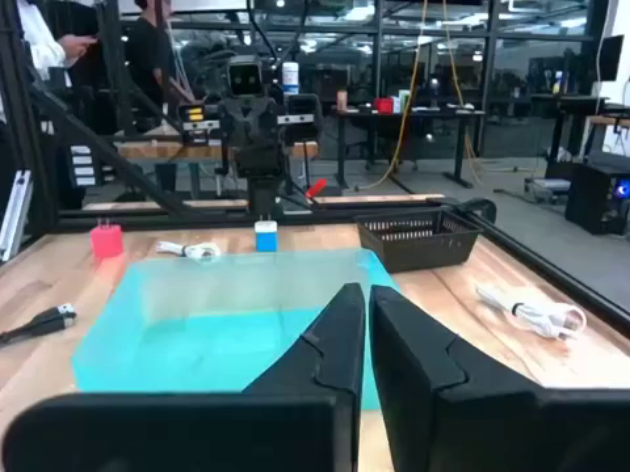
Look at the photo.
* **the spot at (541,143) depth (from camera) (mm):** 4580
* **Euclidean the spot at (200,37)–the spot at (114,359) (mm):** 3954
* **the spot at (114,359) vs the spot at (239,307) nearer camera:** spot at (114,359)
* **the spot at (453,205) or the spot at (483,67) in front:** spot at (453,205)
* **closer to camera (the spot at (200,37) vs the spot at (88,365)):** spot at (88,365)
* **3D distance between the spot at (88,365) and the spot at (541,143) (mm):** 5143
